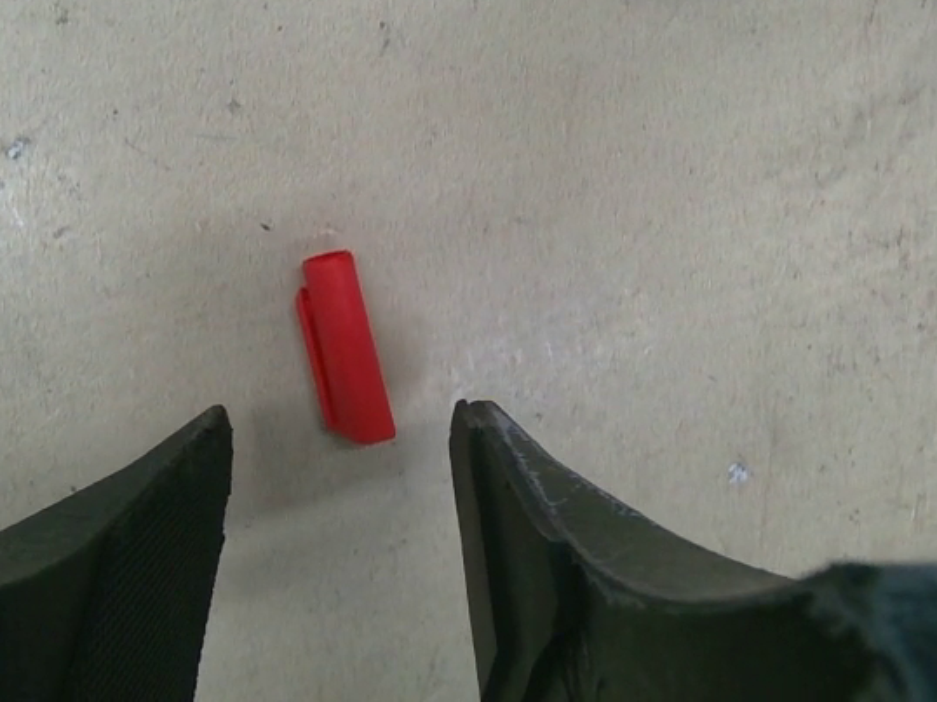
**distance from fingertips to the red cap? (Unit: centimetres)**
1.6 centimetres

